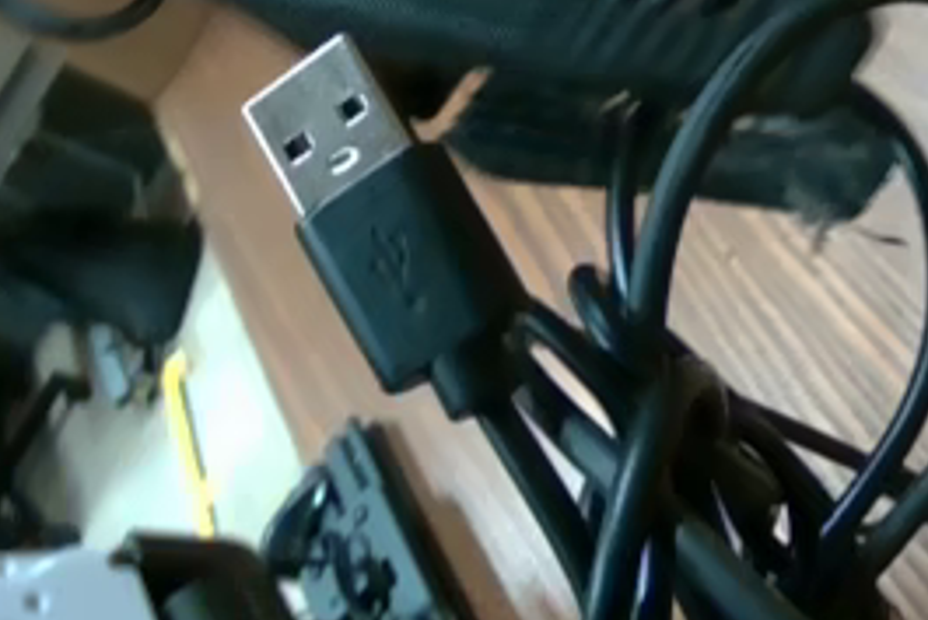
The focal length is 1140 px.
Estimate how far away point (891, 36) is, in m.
0.433
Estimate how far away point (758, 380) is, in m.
0.435
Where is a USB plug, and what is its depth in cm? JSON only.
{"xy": [397, 236], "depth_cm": 11.0}
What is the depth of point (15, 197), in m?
2.300
